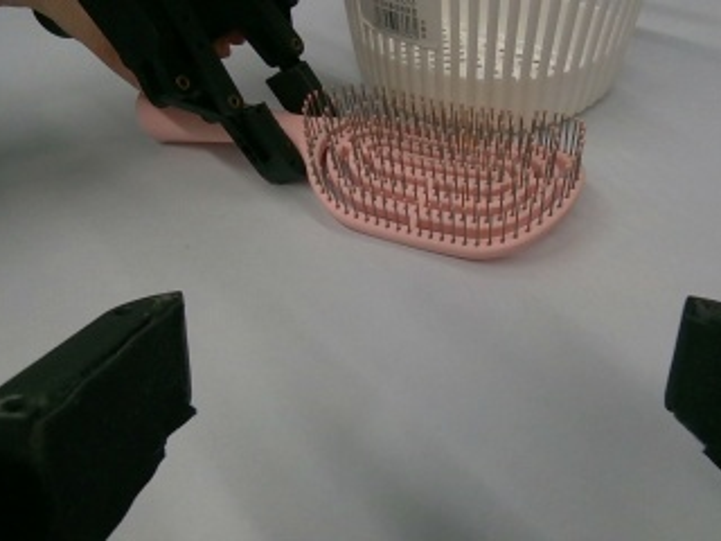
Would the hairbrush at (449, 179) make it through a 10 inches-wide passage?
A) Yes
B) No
A) Yes
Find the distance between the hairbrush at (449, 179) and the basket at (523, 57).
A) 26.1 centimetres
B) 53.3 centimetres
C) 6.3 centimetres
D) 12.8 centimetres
C) 6.3 centimetres
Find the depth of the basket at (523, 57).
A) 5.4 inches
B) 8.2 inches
B) 8.2 inches
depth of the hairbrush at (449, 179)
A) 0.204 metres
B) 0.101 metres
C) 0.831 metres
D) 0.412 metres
A) 0.204 metres
